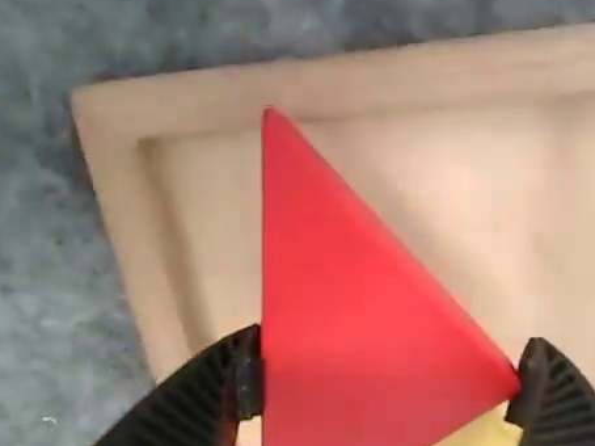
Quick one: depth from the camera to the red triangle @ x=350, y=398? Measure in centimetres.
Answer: 11.5 cm
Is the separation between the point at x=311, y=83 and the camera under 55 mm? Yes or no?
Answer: No
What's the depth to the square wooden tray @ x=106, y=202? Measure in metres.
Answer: 0.120 m
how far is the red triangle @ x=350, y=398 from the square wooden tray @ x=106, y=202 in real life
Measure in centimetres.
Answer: 6.2 cm
